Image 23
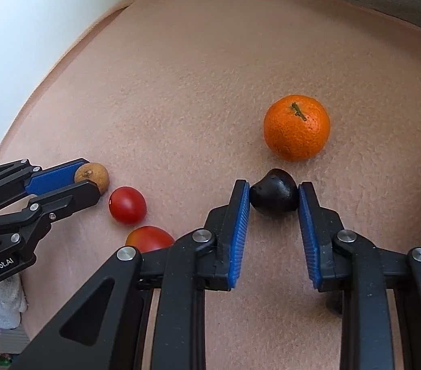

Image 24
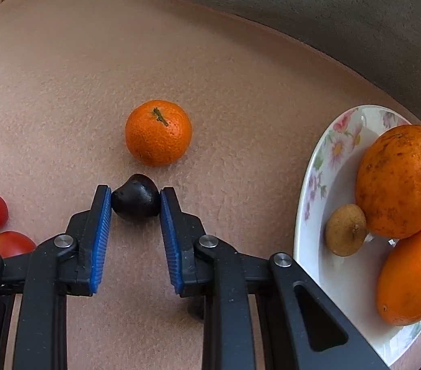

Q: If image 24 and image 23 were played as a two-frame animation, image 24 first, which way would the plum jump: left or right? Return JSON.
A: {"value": "right"}
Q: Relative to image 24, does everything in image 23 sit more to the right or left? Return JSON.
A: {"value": "right"}
